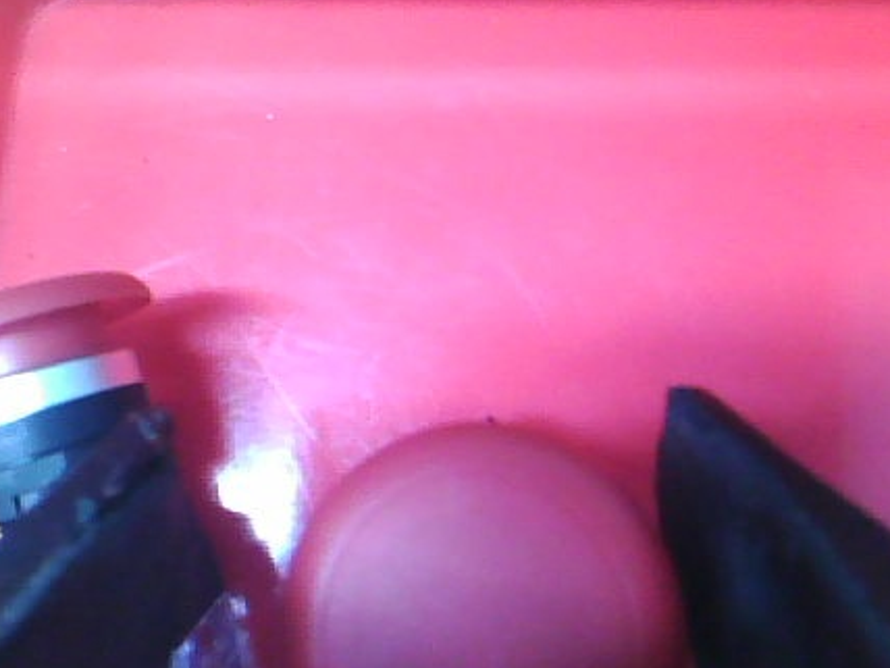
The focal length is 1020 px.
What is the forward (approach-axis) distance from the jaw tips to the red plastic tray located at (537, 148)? approximately 81 millimetres
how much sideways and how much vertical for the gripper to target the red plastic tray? 20 millimetres right, 14 millimetres up
